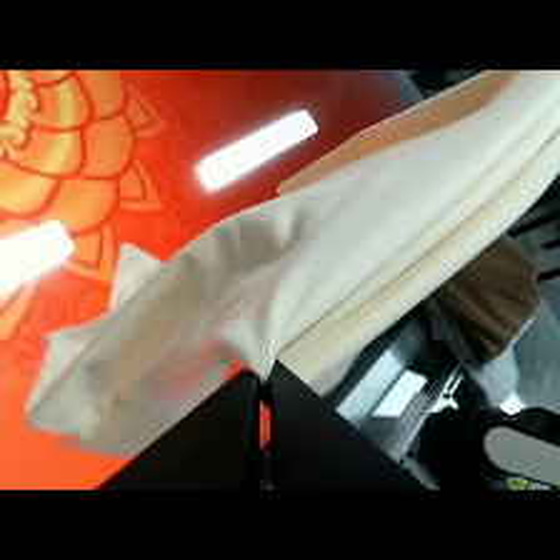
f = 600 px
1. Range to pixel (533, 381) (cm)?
Around 97.3 cm.
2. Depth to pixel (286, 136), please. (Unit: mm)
I'd estimate 791 mm.
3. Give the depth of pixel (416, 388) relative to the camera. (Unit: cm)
About 81.0 cm.
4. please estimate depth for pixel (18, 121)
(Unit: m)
Around 0.558 m.
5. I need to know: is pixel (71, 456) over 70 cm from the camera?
no
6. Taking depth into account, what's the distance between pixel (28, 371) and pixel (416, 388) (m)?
Around 0.513 m, point to point.
